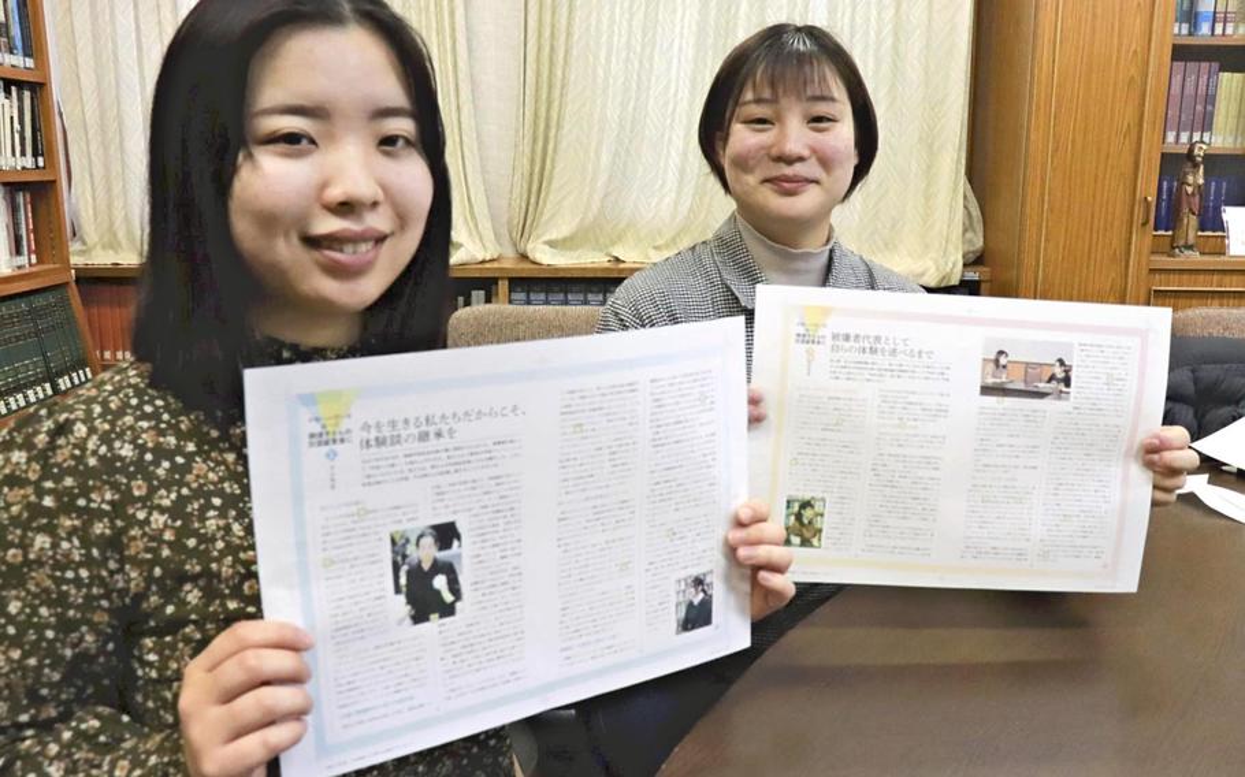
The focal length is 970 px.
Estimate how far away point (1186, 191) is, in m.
3.236
